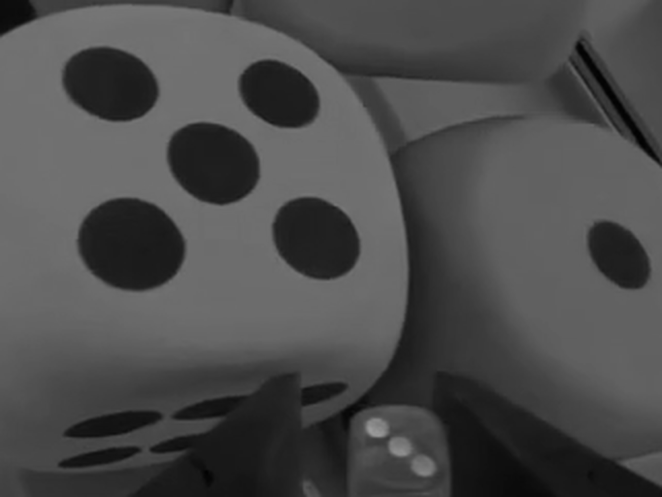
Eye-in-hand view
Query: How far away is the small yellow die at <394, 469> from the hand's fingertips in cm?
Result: 1.3 centimetres
